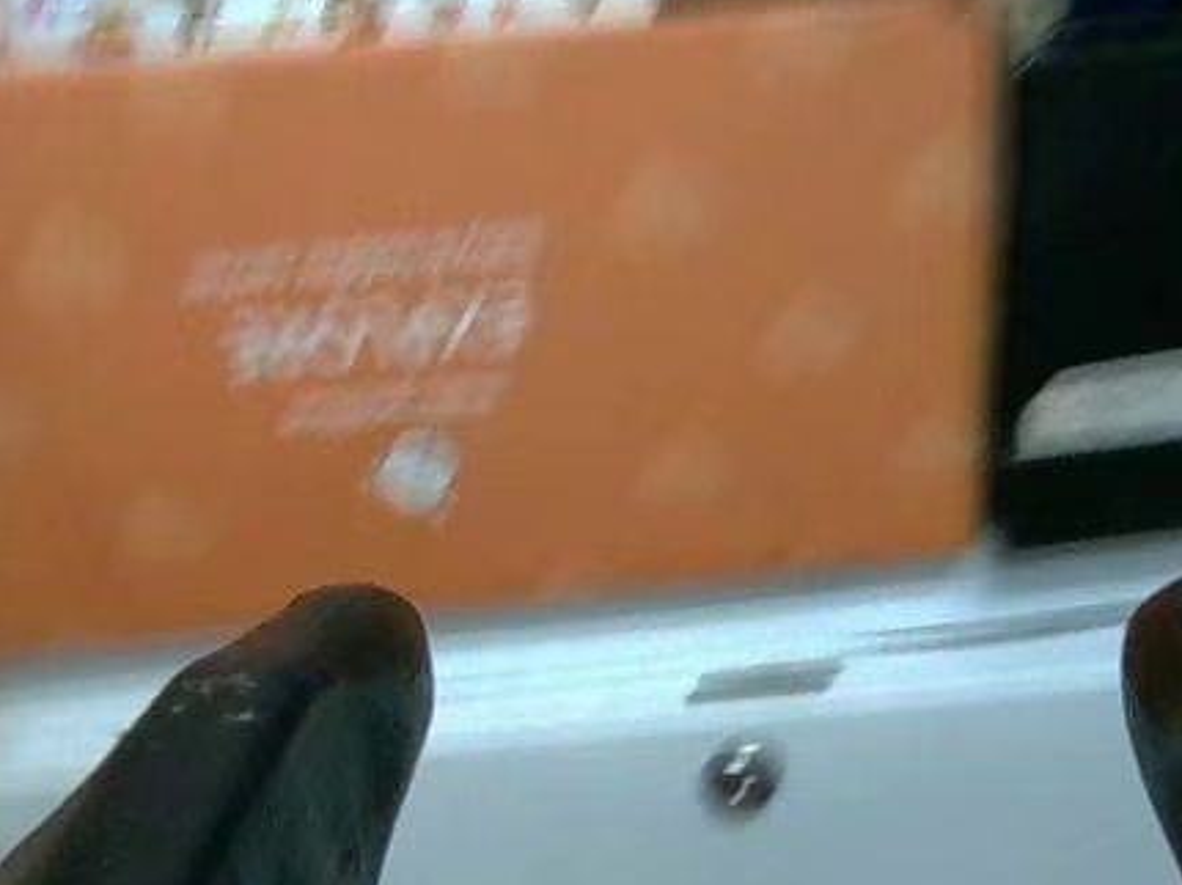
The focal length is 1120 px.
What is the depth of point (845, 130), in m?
0.239
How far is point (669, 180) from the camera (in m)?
0.242
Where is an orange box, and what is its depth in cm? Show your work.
Position in the image: (586, 311)
Edge pixels: (386, 50), (448, 604)
Span in the image = sqrt((448 - 386)**2 + (604 - 50)**2) = 557 px
True span ~ 13.2 cm
Distance from the camera = focal length * true span / span in the image = 1120 * 13.2 / 557 = 26.5 cm
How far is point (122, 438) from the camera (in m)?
0.265
